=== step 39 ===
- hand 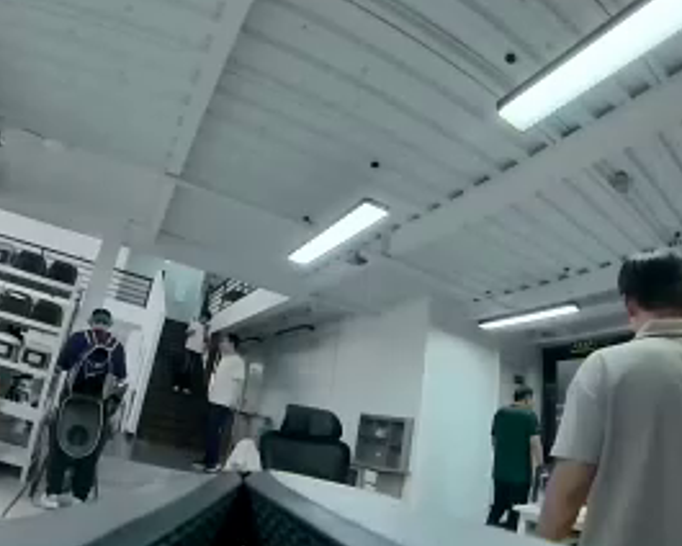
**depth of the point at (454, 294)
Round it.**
roughly 4.6m

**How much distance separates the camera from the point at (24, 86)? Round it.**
roughly 1.9m

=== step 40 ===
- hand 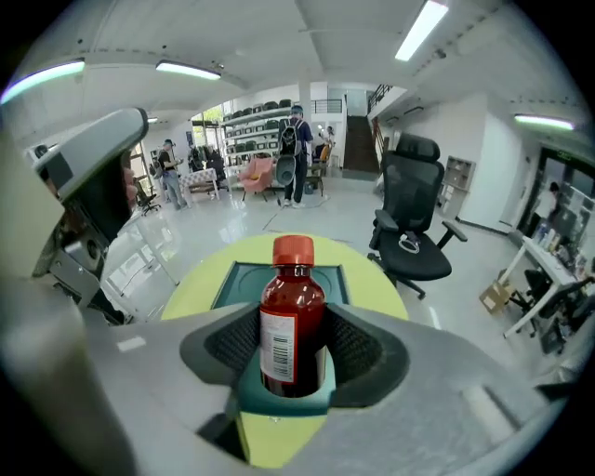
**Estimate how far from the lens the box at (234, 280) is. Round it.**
roughly 0.3m

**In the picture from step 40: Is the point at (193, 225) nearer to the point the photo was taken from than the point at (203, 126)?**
yes

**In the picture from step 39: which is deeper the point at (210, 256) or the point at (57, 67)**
the point at (210, 256)

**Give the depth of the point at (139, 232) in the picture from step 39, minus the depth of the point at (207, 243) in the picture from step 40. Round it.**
1.9m

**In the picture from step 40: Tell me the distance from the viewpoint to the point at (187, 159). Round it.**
roughly 4.5m

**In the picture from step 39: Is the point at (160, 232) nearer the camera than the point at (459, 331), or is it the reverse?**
the point at (160, 232)

